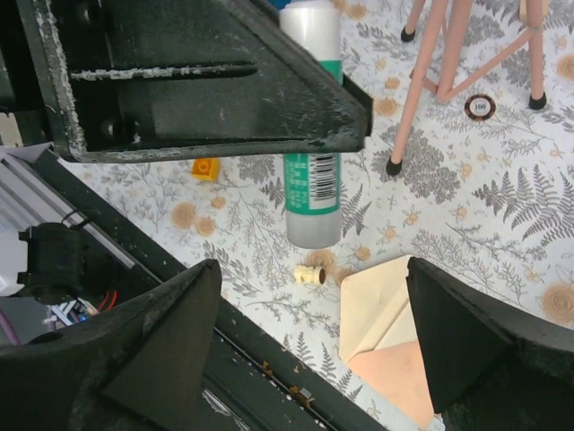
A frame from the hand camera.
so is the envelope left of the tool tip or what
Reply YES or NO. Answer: NO
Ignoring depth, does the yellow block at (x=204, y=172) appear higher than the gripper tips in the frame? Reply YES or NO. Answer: YES
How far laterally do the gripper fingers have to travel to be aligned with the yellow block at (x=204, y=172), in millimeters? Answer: left: 159
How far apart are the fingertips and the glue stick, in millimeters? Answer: 86
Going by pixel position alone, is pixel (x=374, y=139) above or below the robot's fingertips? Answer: above
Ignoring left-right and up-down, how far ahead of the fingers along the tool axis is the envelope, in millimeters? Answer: 97
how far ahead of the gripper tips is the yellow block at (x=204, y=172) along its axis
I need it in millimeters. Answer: 327
